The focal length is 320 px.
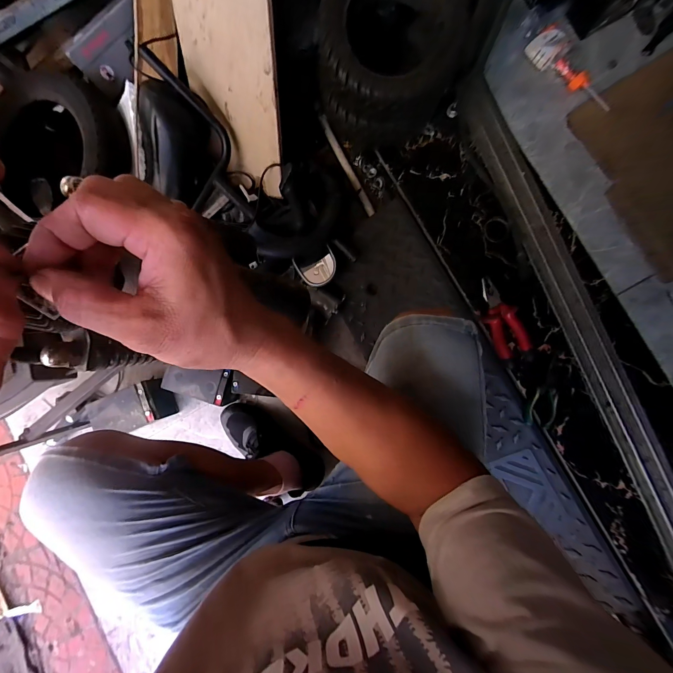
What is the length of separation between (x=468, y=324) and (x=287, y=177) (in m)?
0.536

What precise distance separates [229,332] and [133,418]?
2.265 feet

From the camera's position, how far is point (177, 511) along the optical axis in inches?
16.57

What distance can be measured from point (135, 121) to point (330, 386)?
0.764 metres

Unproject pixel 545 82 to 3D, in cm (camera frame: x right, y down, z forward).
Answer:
(45.3, -55.1, 68.5)

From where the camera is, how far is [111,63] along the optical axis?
0.744 meters

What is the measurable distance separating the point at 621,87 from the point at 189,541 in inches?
48.02

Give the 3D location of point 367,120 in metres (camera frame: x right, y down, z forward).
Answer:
(0.062, -0.433, 0.632)

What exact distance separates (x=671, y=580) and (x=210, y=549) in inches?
34.58

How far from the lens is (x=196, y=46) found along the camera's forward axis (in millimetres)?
638

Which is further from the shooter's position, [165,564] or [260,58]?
[260,58]

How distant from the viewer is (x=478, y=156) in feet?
2.298

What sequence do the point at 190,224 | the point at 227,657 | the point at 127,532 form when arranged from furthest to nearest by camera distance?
the point at 127,532
the point at 227,657
the point at 190,224

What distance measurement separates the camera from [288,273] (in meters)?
0.794

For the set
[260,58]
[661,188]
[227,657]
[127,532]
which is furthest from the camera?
[661,188]

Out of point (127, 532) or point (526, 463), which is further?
point (526, 463)

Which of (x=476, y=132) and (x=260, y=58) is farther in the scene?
(x=476, y=132)

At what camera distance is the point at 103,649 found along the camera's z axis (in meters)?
0.814

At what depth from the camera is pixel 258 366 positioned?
21.6 centimetres

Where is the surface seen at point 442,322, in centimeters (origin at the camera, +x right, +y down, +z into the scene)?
(11.4, -1.5, 33.9)

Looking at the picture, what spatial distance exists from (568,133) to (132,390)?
3.735 feet

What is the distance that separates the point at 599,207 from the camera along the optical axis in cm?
68.0

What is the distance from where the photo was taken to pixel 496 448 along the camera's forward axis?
0.702 meters
